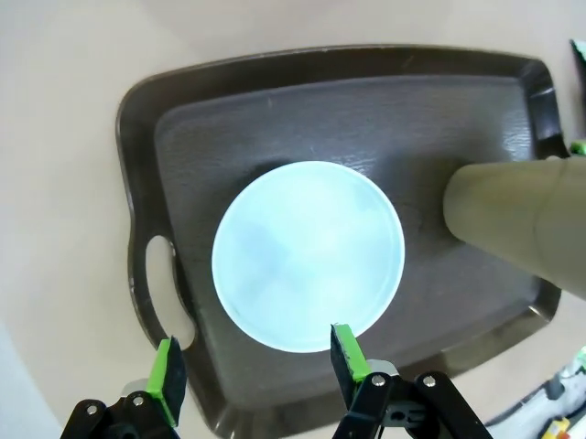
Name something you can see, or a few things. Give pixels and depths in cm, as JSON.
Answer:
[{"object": "light blue bowl", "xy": [309, 253], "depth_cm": 20.1}, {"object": "dark brown tray", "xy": [303, 110], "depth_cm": 22.4}]

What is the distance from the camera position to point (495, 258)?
0.276 m

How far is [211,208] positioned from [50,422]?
0.287 m

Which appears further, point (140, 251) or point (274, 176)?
point (140, 251)

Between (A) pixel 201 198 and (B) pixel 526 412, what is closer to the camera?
(A) pixel 201 198

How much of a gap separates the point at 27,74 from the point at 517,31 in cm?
46.2

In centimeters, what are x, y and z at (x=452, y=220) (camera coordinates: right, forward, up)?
(13.2, 24.0, 0.5)

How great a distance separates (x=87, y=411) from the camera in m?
0.082

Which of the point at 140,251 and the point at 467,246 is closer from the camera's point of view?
the point at 140,251

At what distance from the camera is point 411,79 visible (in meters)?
0.233

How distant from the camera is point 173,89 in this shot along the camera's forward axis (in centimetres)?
19.4

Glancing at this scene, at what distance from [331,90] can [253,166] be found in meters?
0.080

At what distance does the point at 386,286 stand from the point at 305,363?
10.7 centimetres

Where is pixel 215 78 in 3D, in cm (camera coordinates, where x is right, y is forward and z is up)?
(-4.5, 19.6, 9.6)

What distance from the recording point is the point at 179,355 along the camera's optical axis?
0.419 ft

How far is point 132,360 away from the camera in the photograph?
23.9cm

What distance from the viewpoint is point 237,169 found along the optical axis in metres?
0.224

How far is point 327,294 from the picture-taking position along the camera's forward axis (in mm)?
204
